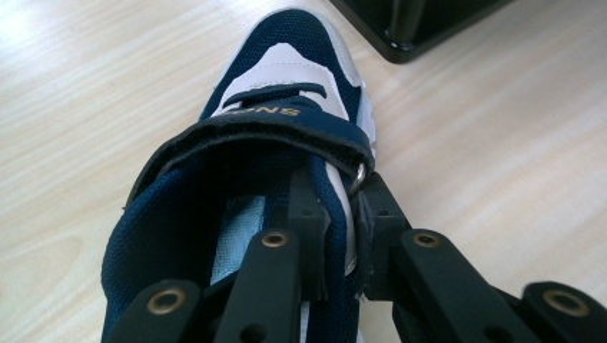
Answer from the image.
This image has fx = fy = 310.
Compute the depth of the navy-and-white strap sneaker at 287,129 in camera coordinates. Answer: Roughly 91 mm.
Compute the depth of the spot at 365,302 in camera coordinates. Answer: Roughly 156 mm.
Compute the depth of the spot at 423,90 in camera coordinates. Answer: Roughly 196 mm.
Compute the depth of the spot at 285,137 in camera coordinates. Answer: Roughly 91 mm.
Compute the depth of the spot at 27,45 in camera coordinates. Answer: Roughly 242 mm.
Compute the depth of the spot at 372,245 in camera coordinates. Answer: Roughly 79 mm.
